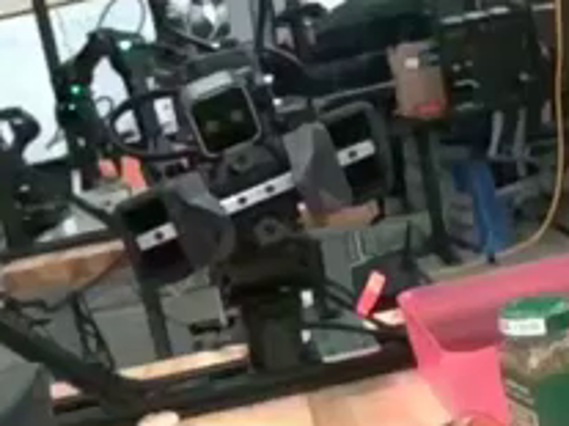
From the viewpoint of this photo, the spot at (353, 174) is 0.61 m away.
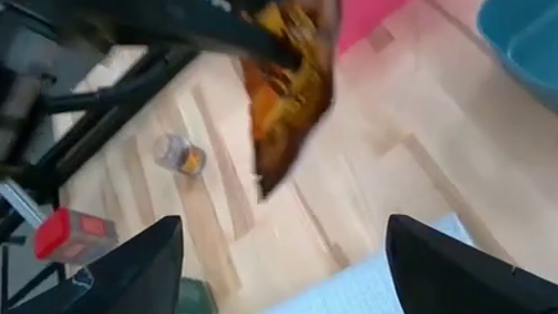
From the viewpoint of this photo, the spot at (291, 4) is 0.14 m away.
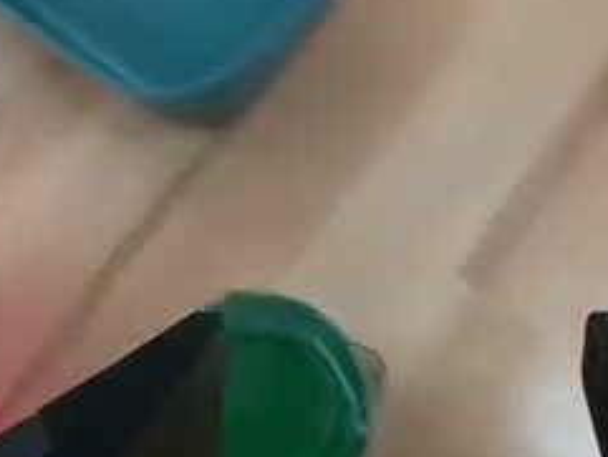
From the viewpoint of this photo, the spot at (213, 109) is 0.25 m away.
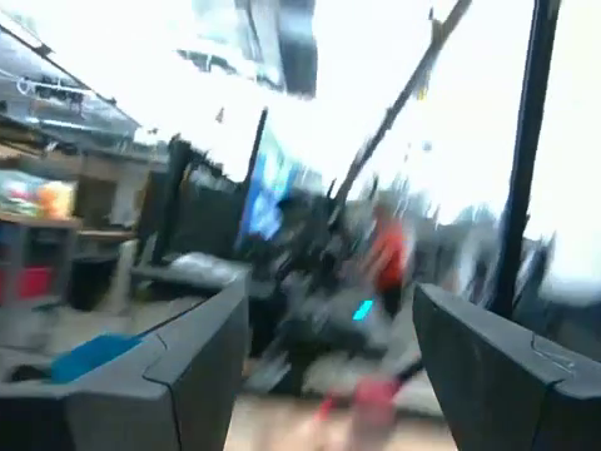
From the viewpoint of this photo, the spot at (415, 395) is 0.85 m away.
